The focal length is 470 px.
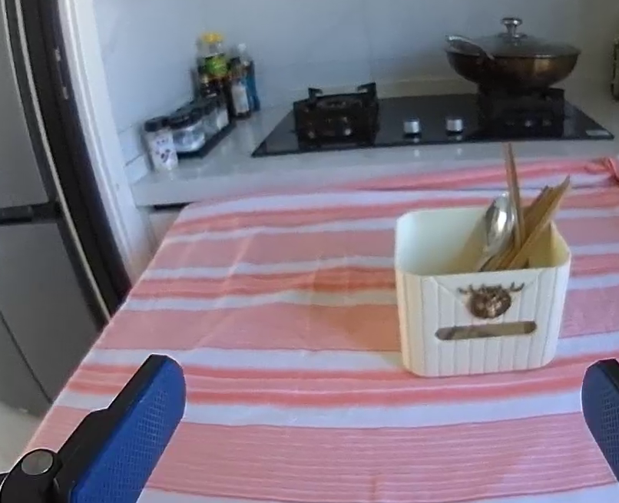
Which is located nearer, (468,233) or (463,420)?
(463,420)

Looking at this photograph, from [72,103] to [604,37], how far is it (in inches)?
53.96

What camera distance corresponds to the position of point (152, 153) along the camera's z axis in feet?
3.157

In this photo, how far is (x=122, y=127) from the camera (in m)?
0.908

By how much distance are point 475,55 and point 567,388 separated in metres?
0.720

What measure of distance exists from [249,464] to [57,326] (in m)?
0.968

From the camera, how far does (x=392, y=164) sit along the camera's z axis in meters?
0.815

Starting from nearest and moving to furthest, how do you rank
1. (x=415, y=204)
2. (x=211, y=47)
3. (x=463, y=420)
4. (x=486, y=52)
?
(x=463, y=420), (x=415, y=204), (x=486, y=52), (x=211, y=47)

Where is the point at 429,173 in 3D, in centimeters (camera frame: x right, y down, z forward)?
(20.5, -13.3, 79.0)

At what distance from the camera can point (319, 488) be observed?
0.364 metres

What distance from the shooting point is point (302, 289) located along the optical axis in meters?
0.620

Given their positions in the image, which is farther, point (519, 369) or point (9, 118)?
point (9, 118)

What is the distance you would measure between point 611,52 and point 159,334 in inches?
53.53

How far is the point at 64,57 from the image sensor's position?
0.754m

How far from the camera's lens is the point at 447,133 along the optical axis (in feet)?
3.025

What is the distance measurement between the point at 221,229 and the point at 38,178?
18.52 inches

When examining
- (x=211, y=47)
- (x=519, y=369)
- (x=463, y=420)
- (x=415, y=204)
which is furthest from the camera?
(x=211, y=47)

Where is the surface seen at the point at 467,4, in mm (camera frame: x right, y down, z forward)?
(421, -686, 1137)

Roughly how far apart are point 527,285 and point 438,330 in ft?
0.302

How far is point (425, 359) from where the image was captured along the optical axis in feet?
1.450

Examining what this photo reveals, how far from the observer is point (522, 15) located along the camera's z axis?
111.5 cm

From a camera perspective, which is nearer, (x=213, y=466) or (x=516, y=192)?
(x=213, y=466)

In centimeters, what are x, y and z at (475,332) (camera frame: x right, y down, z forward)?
(15.2, 7.6, 41.7)
